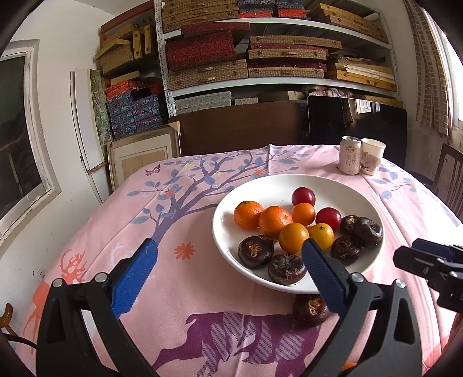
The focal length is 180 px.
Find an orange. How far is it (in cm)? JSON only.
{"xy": [246, 214], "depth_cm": 24.6}
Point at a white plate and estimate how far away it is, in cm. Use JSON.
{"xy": [272, 190], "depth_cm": 33.4}
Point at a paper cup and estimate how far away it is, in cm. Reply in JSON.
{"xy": [372, 148], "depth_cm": 32.4}
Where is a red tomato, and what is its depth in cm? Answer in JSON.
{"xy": [328, 215], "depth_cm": 21.4}
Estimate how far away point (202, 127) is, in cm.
113.4
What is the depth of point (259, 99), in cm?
118.6
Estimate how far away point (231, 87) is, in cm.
108.9
